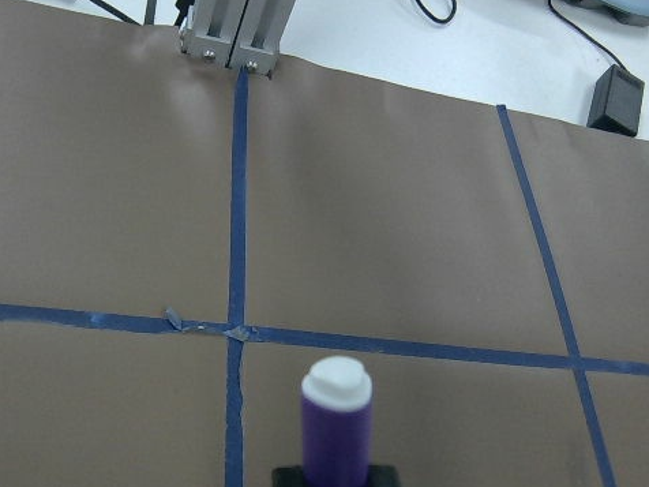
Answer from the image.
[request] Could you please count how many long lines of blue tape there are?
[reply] Three
[request] If you measured from the camera, would pixel <131, 44> or the purple pen located at <333, 468> be closer?
[reply] purple pen located at <333, 468>
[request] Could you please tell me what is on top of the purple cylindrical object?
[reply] A white cap
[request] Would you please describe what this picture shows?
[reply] A purple cylindrical object with a white top stands at the bottom of the view, in front of a brown surface marked with crossing lines of blue tape, with metal brackets and a black box with a cable near the top edge.
